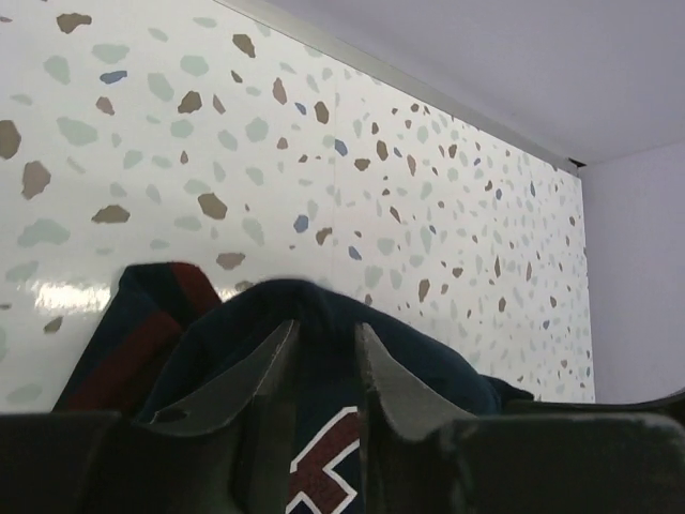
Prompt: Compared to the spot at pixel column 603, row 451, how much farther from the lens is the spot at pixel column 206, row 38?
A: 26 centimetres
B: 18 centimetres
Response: A

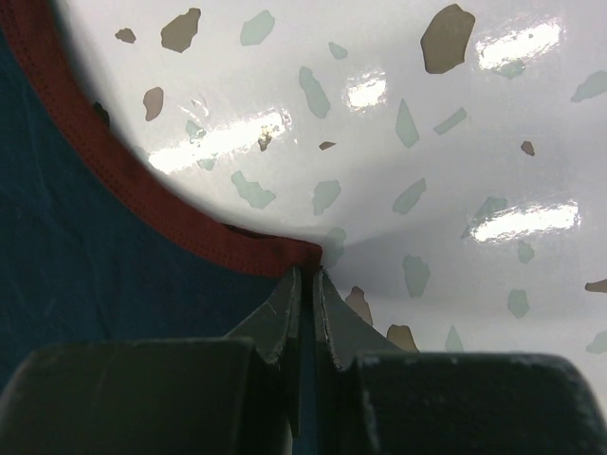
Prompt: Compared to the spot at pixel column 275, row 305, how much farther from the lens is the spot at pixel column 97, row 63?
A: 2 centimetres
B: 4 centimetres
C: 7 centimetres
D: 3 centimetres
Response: B

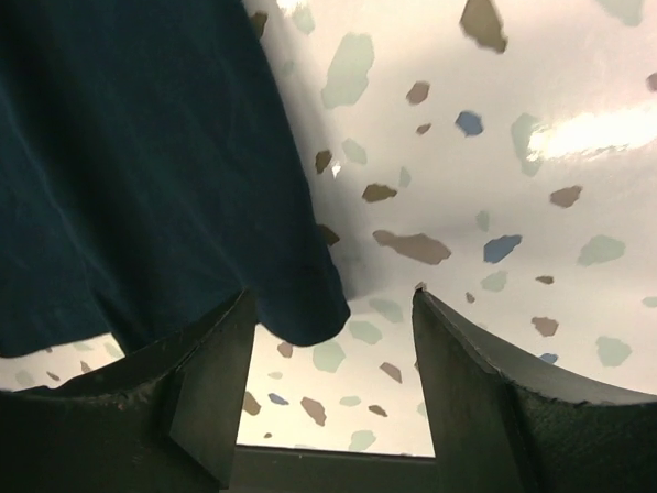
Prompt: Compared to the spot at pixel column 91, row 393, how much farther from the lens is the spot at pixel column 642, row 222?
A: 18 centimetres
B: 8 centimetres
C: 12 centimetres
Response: B

